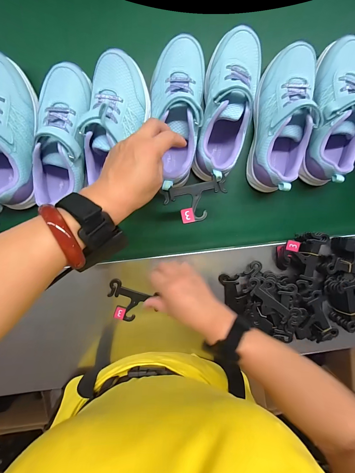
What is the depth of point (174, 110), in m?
0.327
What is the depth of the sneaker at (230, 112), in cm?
37.7
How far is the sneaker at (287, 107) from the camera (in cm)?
38.6
